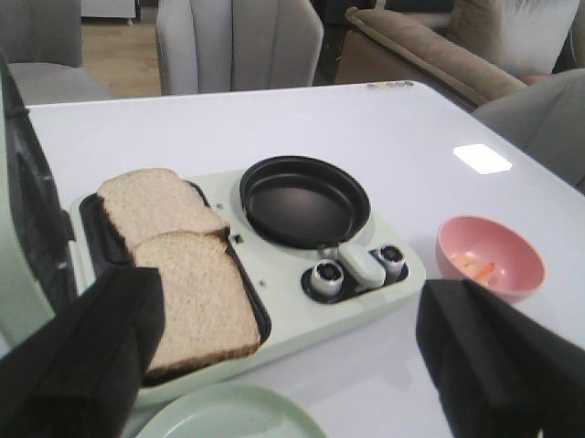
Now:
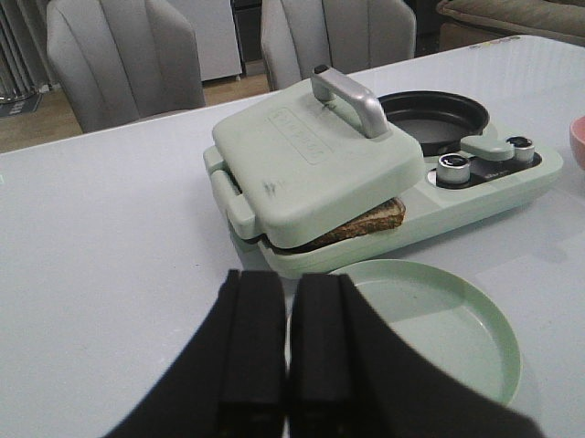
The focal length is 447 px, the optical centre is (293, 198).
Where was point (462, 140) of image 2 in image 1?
[341, 249]
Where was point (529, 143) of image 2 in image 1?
[401, 256]
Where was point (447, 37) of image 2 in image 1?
[350, 47]
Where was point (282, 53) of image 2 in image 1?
[178, 35]
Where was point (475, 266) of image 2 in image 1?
[329, 386]
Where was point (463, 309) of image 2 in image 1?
out of view
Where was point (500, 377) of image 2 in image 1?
out of view
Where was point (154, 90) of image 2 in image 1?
[18, 33]
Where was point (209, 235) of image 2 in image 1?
hidden
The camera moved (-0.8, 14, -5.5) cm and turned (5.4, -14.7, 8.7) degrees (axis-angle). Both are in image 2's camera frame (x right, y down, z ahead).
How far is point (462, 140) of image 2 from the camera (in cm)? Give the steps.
Same point in image 1: (341, 249)
Lens distortion: small
Without the rotation = (341, 249) rotated by (-5.4, 14.7, -8.7) degrees = (476, 279)
Shift in y = 279 - 140 = 139 px
Pixels from centre = 279 - 198 = 81 px
Depth = (focal length × move down - pixels from centre × move ahead) / shift = (447 × 14 - 81 × (-5.5)) / 139 = (6258 - (-445.5)) / 139 = 6703.5 / 139 = 48.2 cm
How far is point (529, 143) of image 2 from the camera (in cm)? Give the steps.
Same point in image 1: (401, 256)
Lens distortion: small
Without the rotation = (401, 256) rotated by (-5.4, 14.7, -8.7) degrees = (549, 279)
Shift in y = 279 - 143 = 136 px
Pixels from centre = 279 - 198 = 81 px
Depth = (focal length × move down - pixels from centre × move ahead) / shift = (447 × 14 - 81 × (-5.5)) / 136 = (6258 - (-445.5)) / 136 = 6703.5 / 136 = 49.3 cm
